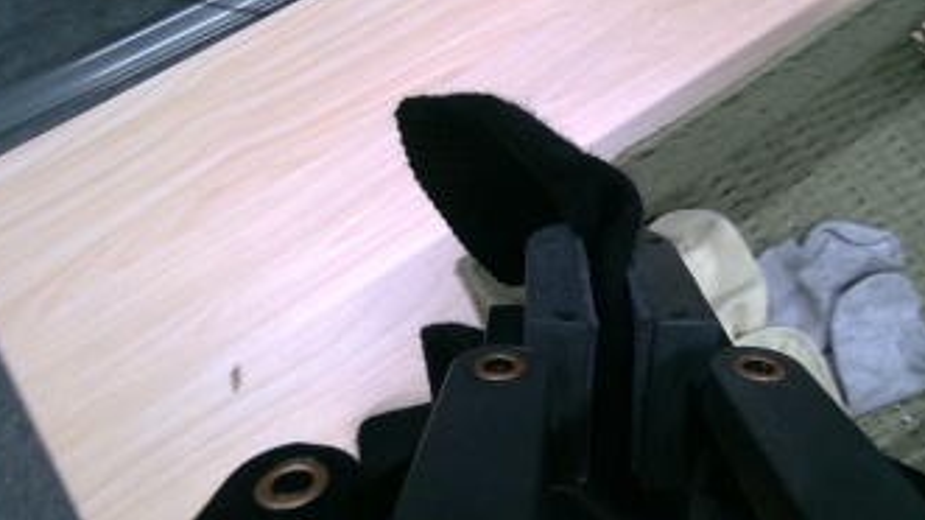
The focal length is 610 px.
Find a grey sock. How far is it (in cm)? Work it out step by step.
Pixel: (895, 359)
Endpoints: (867, 278), (911, 393)
Apparent size = √((911 − 867)² + (393 − 278)²) = 123 px
Physical size ≈ 7.8 cm
Depth = focal length × physical size ÷ apparent size = 610 × 7.8 ÷ 123 = 38.7 cm
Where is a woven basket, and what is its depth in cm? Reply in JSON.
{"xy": [918, 130], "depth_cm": 43.0}
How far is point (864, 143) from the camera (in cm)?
42.6
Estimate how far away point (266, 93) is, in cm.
42.6
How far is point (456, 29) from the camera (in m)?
0.445
